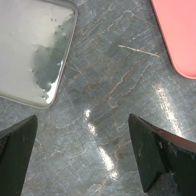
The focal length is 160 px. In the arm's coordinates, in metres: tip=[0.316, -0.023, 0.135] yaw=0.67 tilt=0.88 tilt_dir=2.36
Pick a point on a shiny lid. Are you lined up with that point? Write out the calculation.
Shiny lid: pixel (16, 49)
Going straight down, the gripper lands at: (94, 109)
Error right in the picture ≈ -0.136 m
Error up in the picture ≈ 0.107 m
Picture right, in the arm's axes = (cos(yaw), sin(yaw)) = (cos(0.67), sin(0.67)) = (0.784, 0.621)
Picture up, in the arm's axes = (-sin(yaw), cos(yaw)) = (-0.621, 0.784)
Move = error right × picture right + error up × picture up = -0.136 × (0.784, 0.621) + 0.107 × (-0.621, 0.784) = (-0.173, -0.001) m
New position = tip + move = (0.316, -0.023) + (-0.173, -0.001) = (0.143, -0.024) m
Distance to move = √((-0.173)² + (-0.001)²) = 0.173 m
Lined up (within 0.02 m)? 0.173 ≥ 0.02, so no
